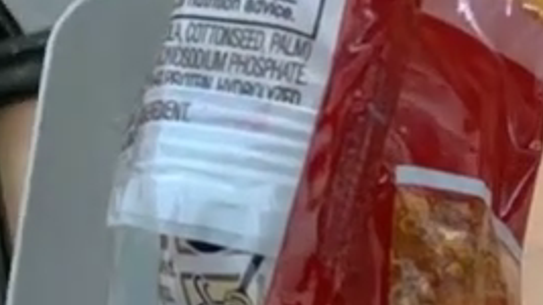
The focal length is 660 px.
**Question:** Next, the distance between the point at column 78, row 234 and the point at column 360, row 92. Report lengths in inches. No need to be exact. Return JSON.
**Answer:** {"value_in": 6}

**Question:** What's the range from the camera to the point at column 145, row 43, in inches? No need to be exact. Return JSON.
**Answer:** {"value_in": 8}

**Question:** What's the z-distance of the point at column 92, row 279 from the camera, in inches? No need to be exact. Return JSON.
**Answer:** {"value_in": 8}

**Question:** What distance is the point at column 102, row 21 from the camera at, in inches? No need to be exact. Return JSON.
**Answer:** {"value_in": 8}

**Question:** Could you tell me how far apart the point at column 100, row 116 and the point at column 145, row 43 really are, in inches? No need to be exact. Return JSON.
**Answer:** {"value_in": 1}

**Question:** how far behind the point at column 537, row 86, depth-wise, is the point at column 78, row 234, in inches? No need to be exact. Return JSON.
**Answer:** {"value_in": 5}

